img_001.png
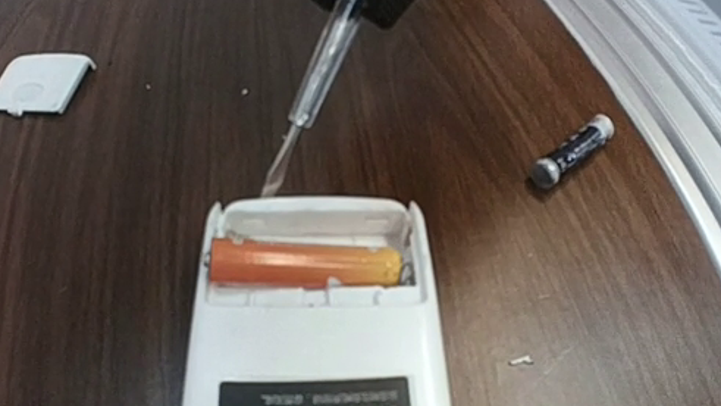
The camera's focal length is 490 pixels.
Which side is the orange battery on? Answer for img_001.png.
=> left
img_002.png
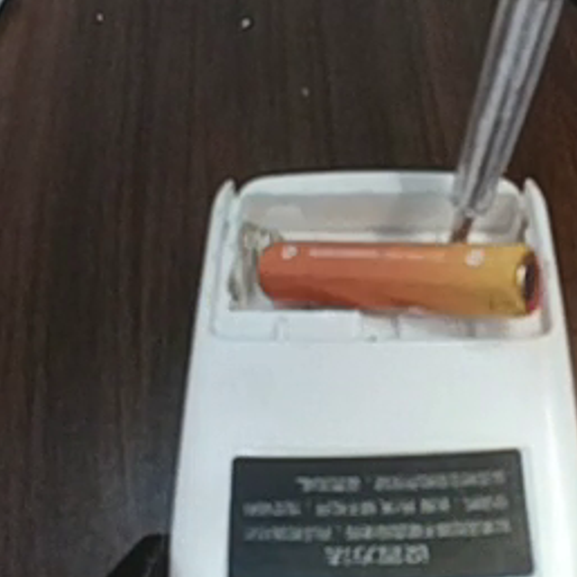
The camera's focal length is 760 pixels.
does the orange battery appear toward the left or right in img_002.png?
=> right
